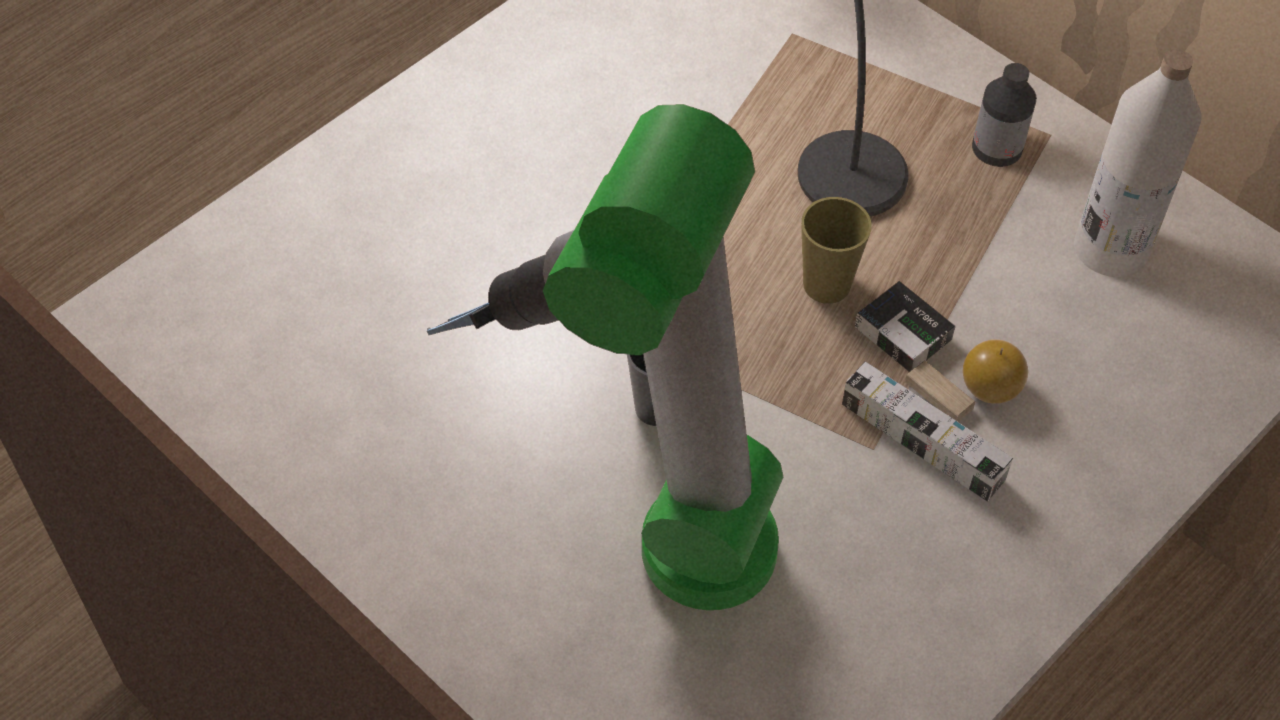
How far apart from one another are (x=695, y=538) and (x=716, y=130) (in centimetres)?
47.4

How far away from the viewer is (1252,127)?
226.8 centimetres

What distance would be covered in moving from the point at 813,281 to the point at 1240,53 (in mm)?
614

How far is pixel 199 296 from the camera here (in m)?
2.096

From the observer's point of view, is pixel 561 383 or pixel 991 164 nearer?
pixel 561 383

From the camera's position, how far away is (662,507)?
5.871 feet

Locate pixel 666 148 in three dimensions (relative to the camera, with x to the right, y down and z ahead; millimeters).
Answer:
(21, -167, 1451)

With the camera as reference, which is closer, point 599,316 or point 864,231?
point 599,316

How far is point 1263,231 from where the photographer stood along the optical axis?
217.2cm

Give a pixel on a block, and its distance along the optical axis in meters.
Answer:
(940,391), 2.012 meters

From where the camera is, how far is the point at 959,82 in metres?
2.305

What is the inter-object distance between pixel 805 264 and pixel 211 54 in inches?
69.79

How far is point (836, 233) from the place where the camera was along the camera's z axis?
2085 millimetres

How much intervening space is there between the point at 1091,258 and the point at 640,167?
85.8cm

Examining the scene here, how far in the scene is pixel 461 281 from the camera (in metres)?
2.113

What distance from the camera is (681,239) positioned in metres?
1.422

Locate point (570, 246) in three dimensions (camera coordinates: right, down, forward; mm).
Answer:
(-57, -93, 1497)

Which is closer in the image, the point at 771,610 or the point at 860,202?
the point at 771,610
